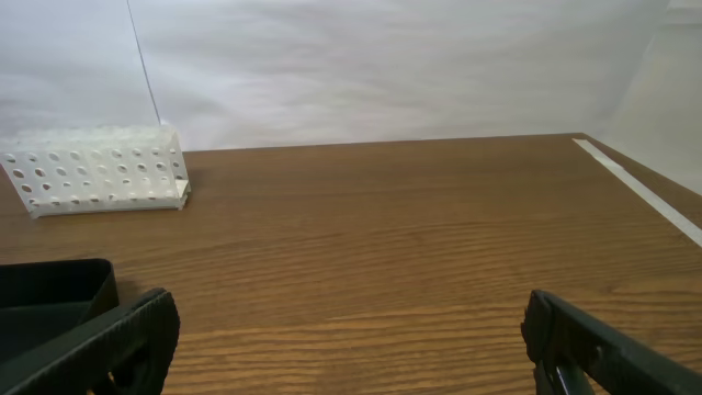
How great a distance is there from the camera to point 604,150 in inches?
24.86

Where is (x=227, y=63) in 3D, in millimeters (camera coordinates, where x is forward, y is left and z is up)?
(543, 184, 209)

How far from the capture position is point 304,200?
481mm

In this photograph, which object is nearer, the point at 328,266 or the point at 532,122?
the point at 328,266

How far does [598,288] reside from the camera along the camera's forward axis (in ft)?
1.157

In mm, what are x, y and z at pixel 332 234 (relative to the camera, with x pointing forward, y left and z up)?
(419, 19, -39)

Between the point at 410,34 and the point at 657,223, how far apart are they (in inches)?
16.71

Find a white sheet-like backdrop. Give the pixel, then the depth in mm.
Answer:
[383, 66], 578 mm

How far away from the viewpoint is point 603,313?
1.069 feet

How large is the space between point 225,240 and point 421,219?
234 millimetres

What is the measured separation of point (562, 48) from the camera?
60.9cm

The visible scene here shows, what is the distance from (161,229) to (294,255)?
0.168m

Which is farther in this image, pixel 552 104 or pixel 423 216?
pixel 552 104

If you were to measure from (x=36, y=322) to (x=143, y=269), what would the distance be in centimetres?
8.9

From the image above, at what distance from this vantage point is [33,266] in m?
0.305

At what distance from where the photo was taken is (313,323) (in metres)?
0.313

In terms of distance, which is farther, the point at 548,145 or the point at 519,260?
the point at 548,145

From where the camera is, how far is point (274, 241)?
406 millimetres
